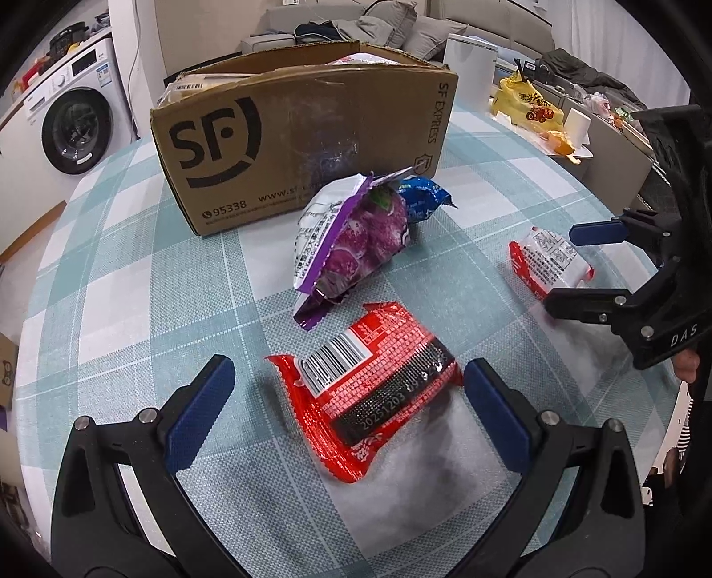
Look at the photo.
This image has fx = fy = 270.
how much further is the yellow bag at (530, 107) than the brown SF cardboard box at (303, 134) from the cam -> 475 millimetres.
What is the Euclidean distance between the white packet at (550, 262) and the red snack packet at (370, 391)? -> 161 millimetres.
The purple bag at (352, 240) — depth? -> 128 millimetres.
